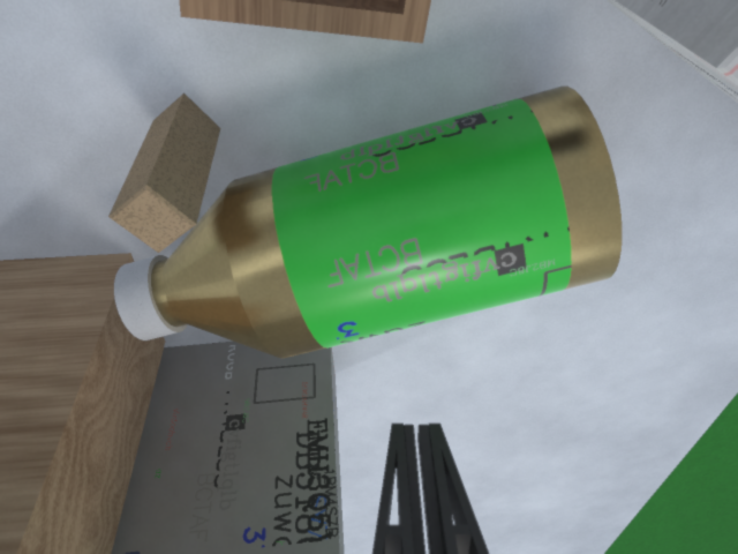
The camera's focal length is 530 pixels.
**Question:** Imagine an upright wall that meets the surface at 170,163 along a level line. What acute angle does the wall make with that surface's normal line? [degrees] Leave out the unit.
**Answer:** 90

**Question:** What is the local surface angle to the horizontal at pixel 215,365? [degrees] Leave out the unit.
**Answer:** 90

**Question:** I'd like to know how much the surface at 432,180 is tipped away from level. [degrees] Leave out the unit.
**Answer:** 61

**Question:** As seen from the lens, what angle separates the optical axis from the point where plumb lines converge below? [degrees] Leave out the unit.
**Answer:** 42

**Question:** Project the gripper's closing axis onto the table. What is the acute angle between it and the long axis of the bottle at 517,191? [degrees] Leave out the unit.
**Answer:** 15

